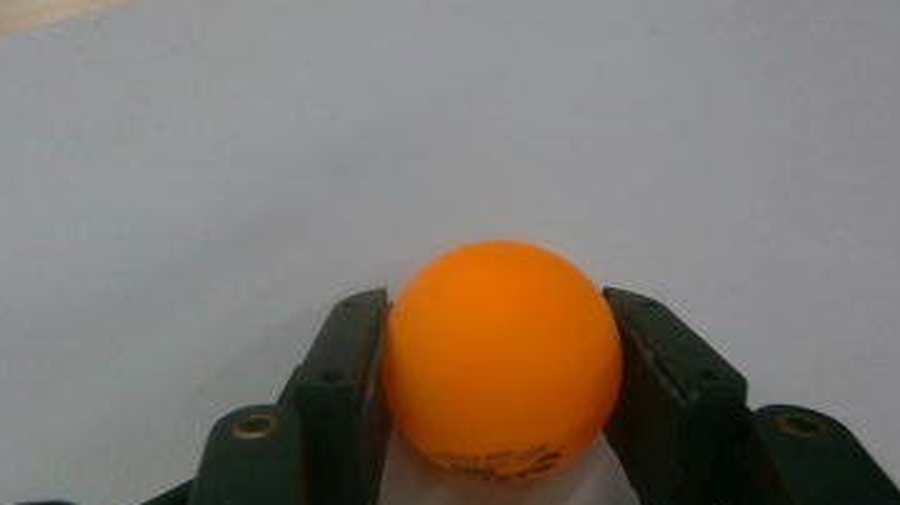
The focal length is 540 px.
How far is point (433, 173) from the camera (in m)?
0.145
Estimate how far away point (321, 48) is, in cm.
16.9
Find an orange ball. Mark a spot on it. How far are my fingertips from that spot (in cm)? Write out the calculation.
Where the fingertips would meet: pixel (486, 336), depth: about 11.4 cm
Orange ball: pixel (501, 368), depth: about 6.5 cm
Forward = object depth - fingertip depth = 6.5 - 11.4 = -4.9 cm
Right of the fingertips: about -0.2 cm
Down from the fingertips: about 0.1 cm
Distance = sqrt(forward^2 + right^2 + down^2) = sqrt((-4.9)^2 + (-0.2)^2 + 0.1^2) = 4.9 cm
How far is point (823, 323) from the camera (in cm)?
12.9
